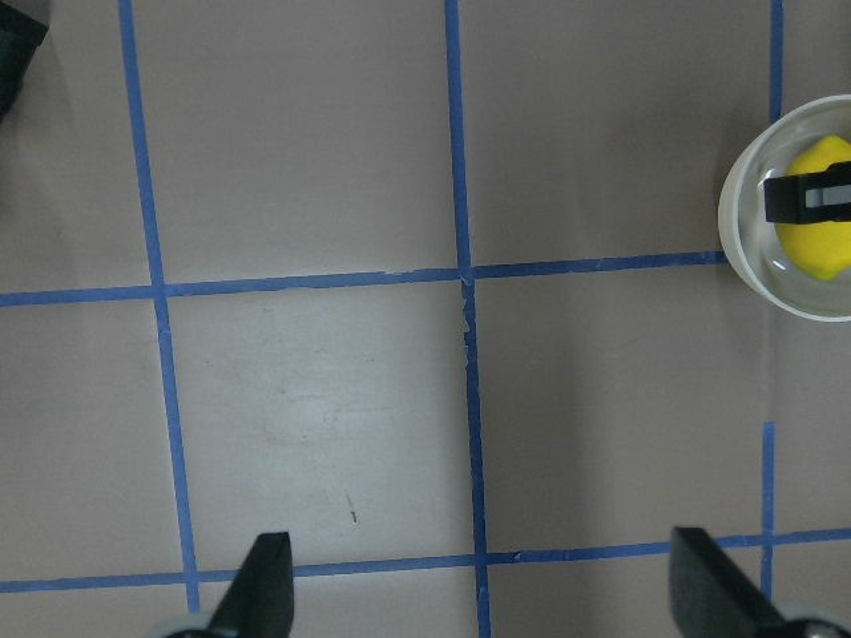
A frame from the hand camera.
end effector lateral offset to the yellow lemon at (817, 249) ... 10.0 in to the right
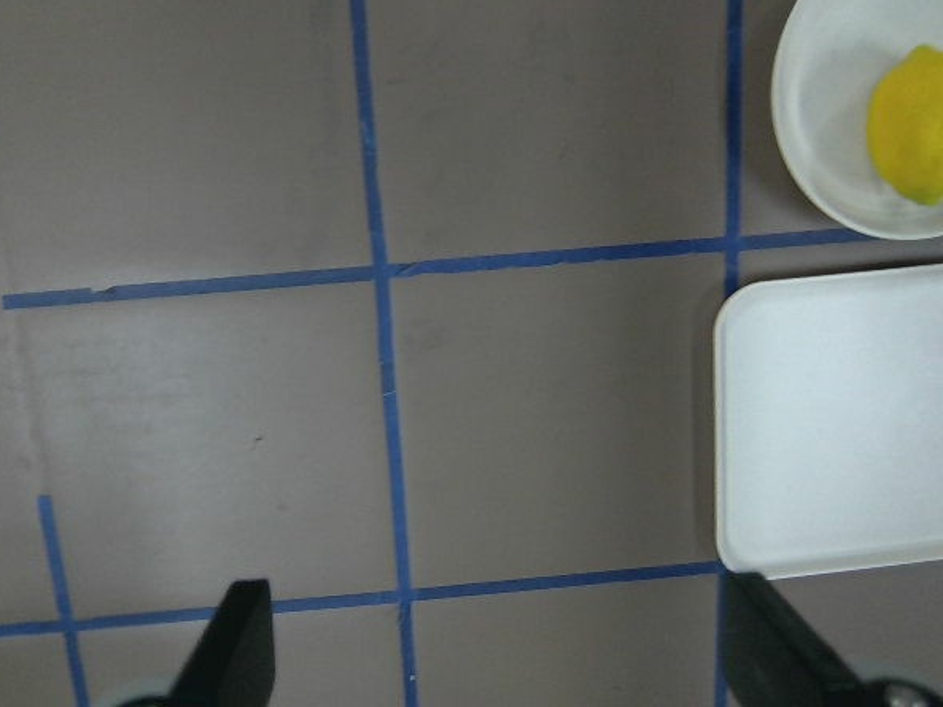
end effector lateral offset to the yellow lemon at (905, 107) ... 10.4 in to the right
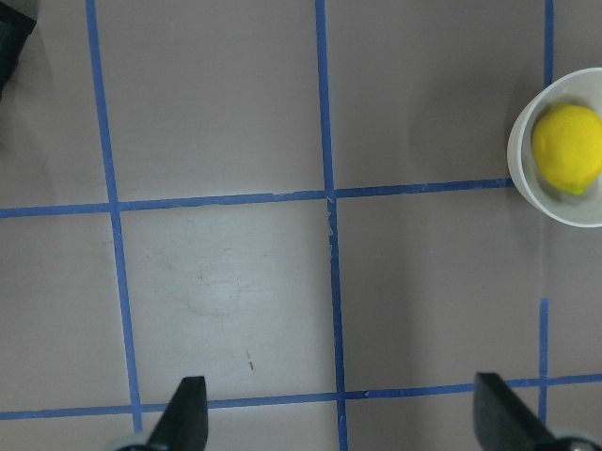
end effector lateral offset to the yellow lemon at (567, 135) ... 9.5 in to the right
